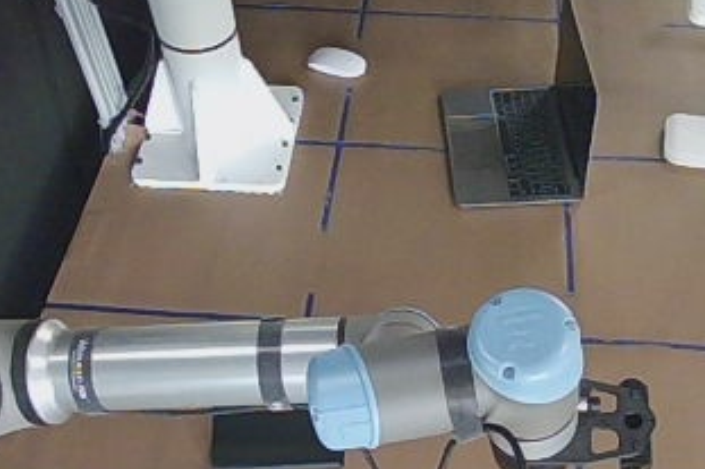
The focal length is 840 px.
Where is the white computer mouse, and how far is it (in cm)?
(323, 60), 160.0 cm
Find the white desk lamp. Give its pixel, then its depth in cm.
(692, 141), 145.3 cm
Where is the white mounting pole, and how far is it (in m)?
(214, 121), 1.376 m
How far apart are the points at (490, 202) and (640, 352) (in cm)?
36.3
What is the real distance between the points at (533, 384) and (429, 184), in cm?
93.3
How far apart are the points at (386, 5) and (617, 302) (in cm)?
85.8
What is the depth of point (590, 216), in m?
1.387
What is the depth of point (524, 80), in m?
1.583
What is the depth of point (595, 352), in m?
1.227
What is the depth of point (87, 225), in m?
1.369
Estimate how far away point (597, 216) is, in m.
1.387
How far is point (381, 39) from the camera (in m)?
1.657
